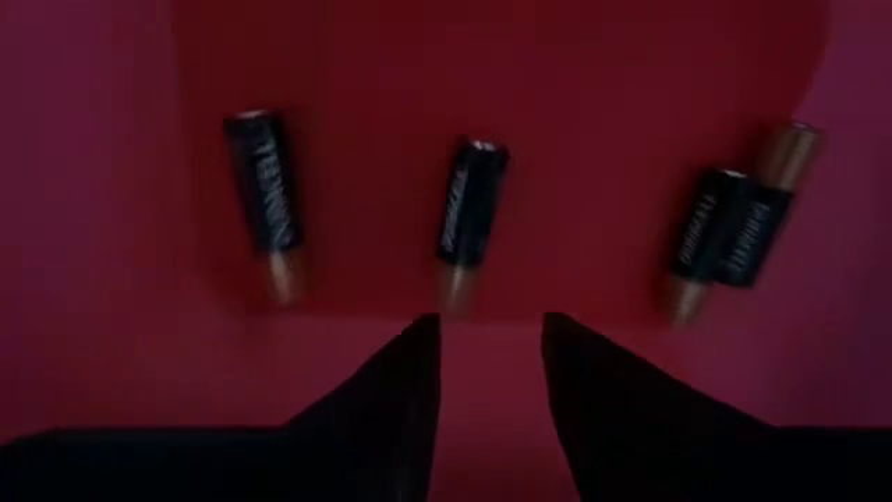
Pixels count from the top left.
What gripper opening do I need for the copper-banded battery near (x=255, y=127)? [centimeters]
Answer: I'd estimate 1.3 centimeters.
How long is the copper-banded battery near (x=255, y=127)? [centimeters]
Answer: Maybe 5.3 centimeters.
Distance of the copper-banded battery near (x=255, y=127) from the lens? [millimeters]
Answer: 109 millimeters from the camera.
